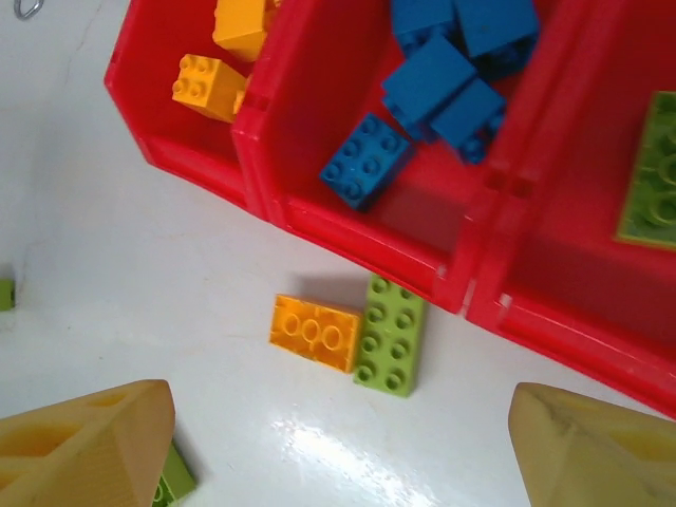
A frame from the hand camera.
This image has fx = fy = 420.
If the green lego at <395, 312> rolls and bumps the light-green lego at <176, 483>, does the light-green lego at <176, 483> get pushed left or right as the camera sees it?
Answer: left
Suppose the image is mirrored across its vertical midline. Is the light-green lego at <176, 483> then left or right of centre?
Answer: right
